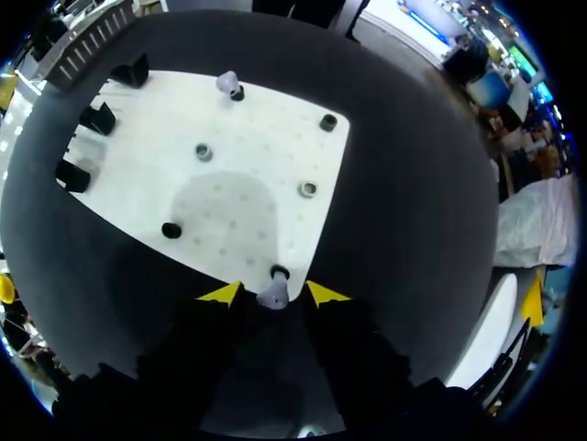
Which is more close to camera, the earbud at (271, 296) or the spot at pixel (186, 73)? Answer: I'd say the earbud at (271, 296).
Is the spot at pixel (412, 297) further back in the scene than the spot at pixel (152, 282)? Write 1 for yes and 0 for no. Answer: 1
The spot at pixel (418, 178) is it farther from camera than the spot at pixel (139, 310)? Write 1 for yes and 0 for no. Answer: 1
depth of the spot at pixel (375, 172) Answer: About 15cm.
